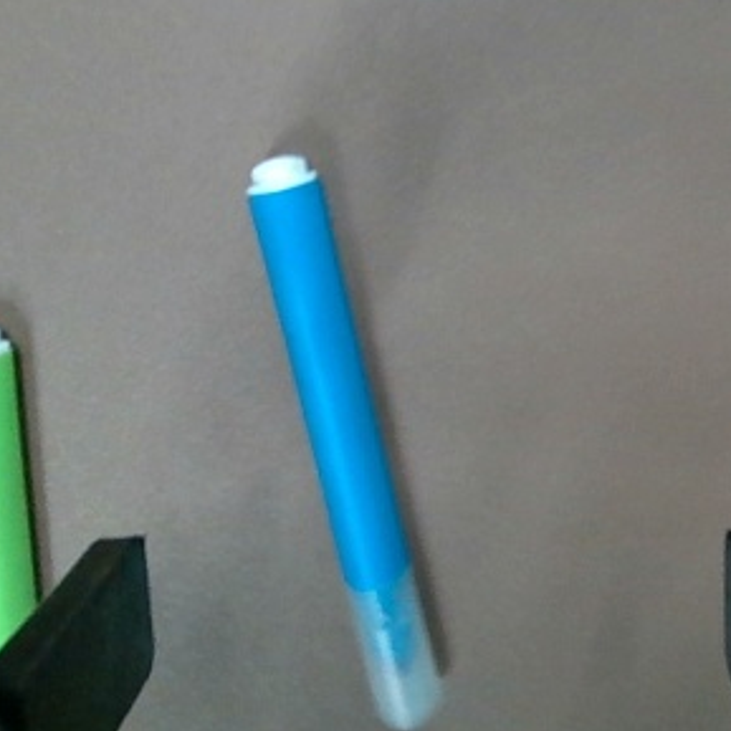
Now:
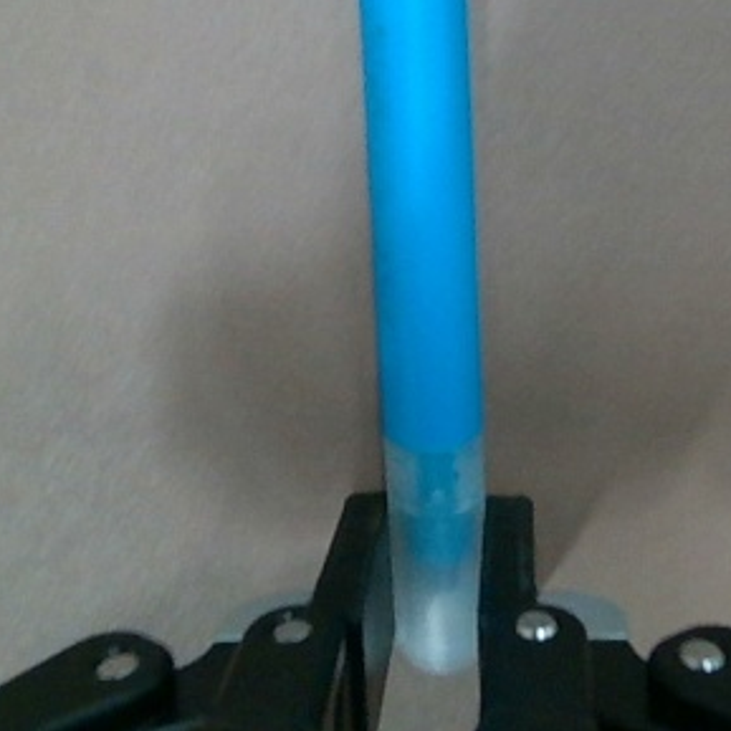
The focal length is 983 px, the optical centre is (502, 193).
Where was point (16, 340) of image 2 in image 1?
[135, 515]
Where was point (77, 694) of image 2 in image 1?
on the gripper
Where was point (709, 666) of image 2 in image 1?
on the gripper
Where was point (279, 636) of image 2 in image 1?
on the gripper
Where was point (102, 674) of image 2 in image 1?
on the gripper
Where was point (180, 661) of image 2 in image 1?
on the gripper
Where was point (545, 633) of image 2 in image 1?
on the gripper
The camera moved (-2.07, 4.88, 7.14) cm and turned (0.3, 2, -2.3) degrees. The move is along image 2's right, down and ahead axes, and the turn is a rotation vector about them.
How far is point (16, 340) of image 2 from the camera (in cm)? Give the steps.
Same point in image 1: (135, 515)
Lens distortion: small
With the camera's turn undone = (135, 515) rotated by (-0.3, -2, 2.3) degrees = (82, 509)
Disparity in y = 509 − 340 = 169 px
Pixels from centre = 509 − 193 = 316 px
Depth = (focal length × move down − pixels from centre × move ahead) ÷ disparity = (983 × 4.88 − 316 × 7.14) ÷ 169 = (4797.04 − 2256.24) ÷ 169 = 2540.8 ÷ 169 = 15.0 cm
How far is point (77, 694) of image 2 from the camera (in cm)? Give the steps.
Same point in image 1: it moves with the camera, so can't triangulate
Depth by eye ≈ 10.4 cm
